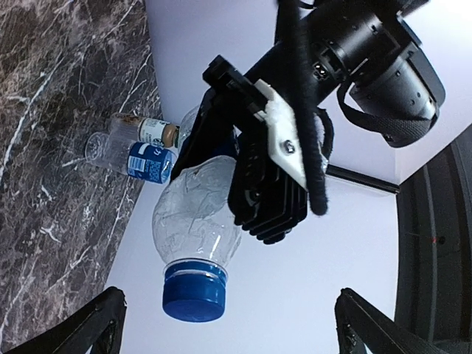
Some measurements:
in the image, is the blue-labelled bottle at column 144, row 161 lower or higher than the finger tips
Higher
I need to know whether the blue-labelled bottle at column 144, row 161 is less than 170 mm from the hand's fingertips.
Nope
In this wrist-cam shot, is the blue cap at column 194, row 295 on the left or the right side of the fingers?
Left
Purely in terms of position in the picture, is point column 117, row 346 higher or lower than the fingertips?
Lower
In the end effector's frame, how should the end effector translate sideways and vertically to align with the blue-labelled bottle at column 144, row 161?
143 mm to the left and 64 mm down
